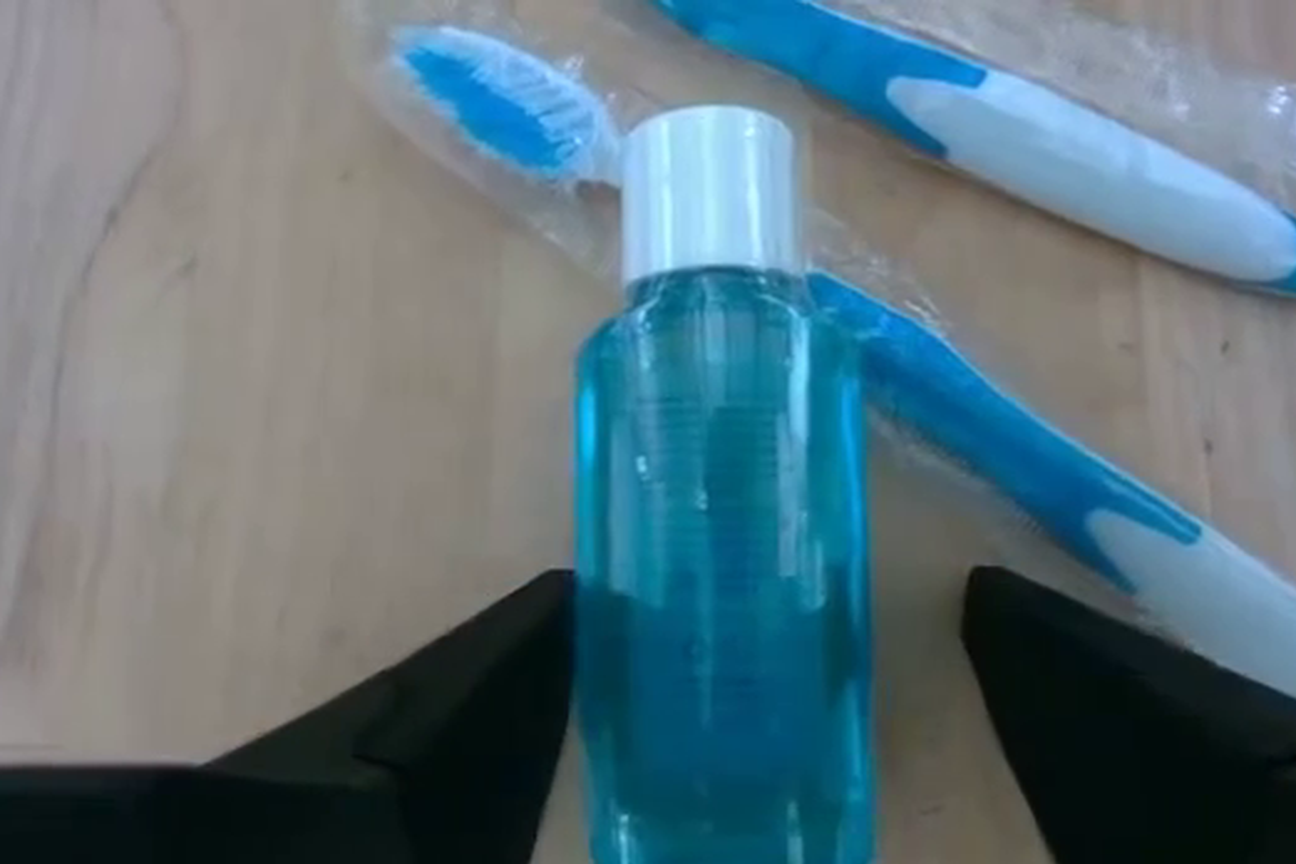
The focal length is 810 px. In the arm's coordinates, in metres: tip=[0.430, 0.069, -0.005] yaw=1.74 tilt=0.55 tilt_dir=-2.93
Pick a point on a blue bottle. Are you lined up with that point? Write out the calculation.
Blue bottle: at (723, 544)
Where the gripper would land: (768, 594)
Error right in the picture ≈ -0.005 m
Error up in the picture ≈ 0.004 m
Picture right, in the arm's axes = (cos(yaw), sin(yaw)) = (cos(1.74), sin(1.74)) = (-0.168, 0.986)
Picture up, in the arm's axes = (-sin(yaw), cos(yaw)) = (-0.986, -0.168)
Move = error right × picture right + error up × picture up = -0.005 × (-0.168, 0.986) + 0.004 × (-0.986, -0.168) = (-0.003, -0.006) m
New position = tip + move = (0.430, 0.069) + (-0.003, -0.006) = (0.427, 0.063) m
Distance to move = √((-0.003)² + (-0.006)²) = 0.007 m
Lined up (within 0.02 m)? 0.007 < 0.02, so yes
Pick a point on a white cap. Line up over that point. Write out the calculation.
White cap: at (713, 162)
Where the gripper would land: (768, 594)
Error right in the picture ≈ -0.006 m
Error up in the picture ≈ 0.046 m
Picture right, in the arm's axes = (cos(yaw), sin(yaw)) = (cos(1.74), sin(1.74)) = (-0.168, 0.986)
Picture up, in the arm's axes = (-sin(yaw), cos(yaw)) = (-0.986, -0.168)
Move = error right × picture right + error up × picture up = -0.006 × (-0.168, 0.986) + 0.046 × (-0.986, -0.168) = (-0.044, -0.014) m
New position = tip + move = (0.430, 0.069) + (-0.044, -0.014) = (0.386, 0.055) m
Distance to move = √((-0.044)² + (-0.014)²) = 0.046 m
Lined up to begin with (within 0.02 m)? 0.046 ≥ 0.02, so no
